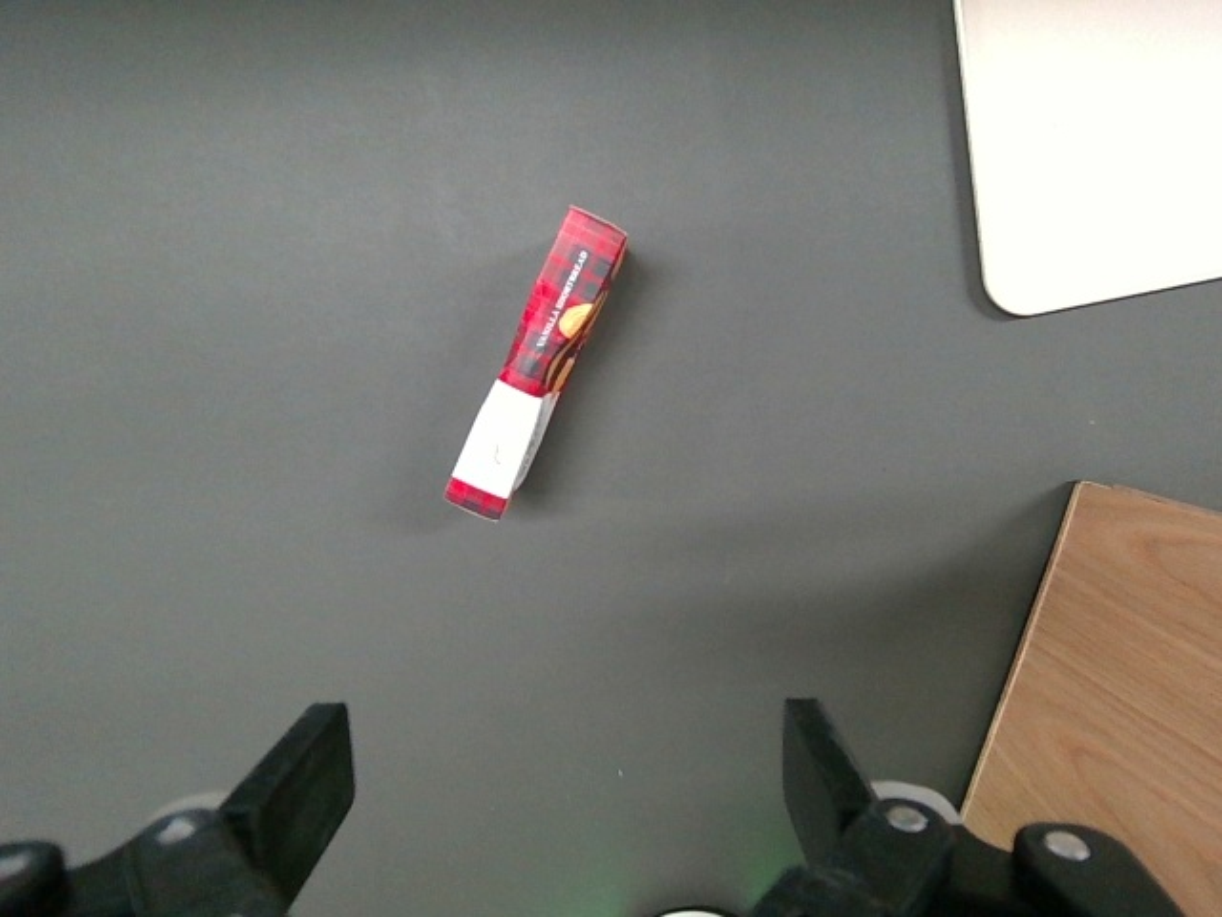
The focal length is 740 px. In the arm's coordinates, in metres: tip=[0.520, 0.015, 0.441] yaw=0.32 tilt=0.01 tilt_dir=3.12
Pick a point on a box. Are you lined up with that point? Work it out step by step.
Box: at (539, 362)
Going straight down, the gripper lands at: (601, 445)
Error right in the image ≈ -0.038 m
Error up in the image ≈ 0.069 m
Image right, in the arm's axes = (cos(yaw), sin(yaw)) = (cos(0.32), sin(0.32)) = (0.949, 0.315)
Image up, in the arm's axes = (-sin(yaw), cos(yaw)) = (-0.315, 0.949)
Move = error right × image right + error up × image up = -0.038 × (0.949, 0.315) + 0.069 × (-0.315, 0.949) = (-0.058, 0.054) m
Target = tip + move = (0.520, 0.015) + (-0.058, 0.054) = (0.462, 0.069) m
Distance to move = √((-0.058)² + 0.054²) = 0.079 m
Lined up (within 0.02 m)? 0.079 ≥ 0.02, so no
